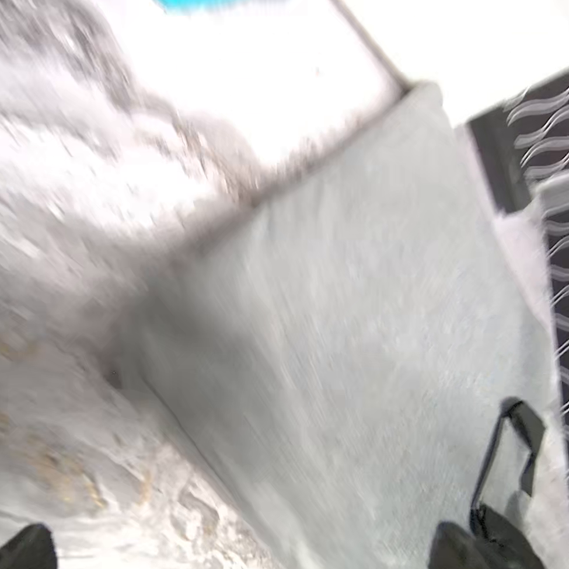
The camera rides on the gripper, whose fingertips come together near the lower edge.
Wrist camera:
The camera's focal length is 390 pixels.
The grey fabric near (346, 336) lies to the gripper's right.
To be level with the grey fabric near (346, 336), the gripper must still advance 12.8 centimeters.
